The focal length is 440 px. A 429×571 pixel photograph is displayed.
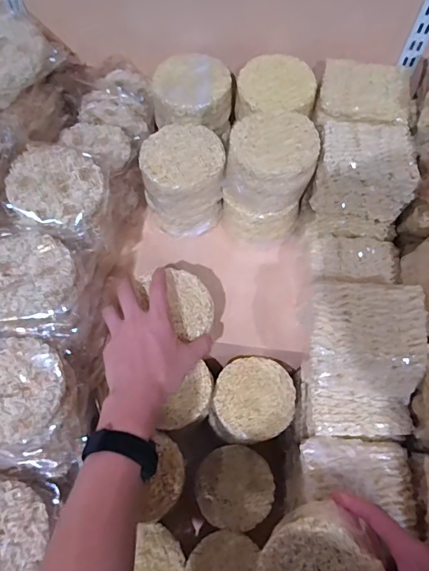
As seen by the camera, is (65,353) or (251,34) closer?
(65,353)

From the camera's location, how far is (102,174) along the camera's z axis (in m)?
0.569

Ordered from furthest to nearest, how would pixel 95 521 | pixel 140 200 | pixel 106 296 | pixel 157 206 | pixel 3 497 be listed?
pixel 140 200 > pixel 157 206 > pixel 106 296 > pixel 3 497 > pixel 95 521

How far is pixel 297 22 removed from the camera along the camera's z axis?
2.043 feet

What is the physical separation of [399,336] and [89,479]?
0.345 m

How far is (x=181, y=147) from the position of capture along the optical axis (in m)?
0.613

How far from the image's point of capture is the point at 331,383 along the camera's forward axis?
52.8 centimetres

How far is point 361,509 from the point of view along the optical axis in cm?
43.0

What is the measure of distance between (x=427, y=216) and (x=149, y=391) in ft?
1.330

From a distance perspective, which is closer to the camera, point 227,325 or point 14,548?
point 14,548

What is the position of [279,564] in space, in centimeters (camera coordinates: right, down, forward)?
(5.9, 25.6, 40.2)

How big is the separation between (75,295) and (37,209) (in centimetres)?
12.0

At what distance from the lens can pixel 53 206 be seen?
0.543m

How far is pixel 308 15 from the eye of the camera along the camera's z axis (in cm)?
61.5

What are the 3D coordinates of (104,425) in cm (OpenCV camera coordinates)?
(-10.5, 13.3, 41.9)

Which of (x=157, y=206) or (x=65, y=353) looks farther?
(x=157, y=206)

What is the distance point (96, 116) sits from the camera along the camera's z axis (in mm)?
704

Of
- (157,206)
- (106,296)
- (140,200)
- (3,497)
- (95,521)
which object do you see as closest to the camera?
(95,521)

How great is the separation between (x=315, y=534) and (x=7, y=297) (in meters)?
0.394

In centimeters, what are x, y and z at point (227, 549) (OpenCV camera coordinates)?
(1.8, 37.2, 61.6)

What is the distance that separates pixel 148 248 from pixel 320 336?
32.7 cm

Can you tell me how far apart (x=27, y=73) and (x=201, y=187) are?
0.269 m

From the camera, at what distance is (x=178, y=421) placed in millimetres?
604
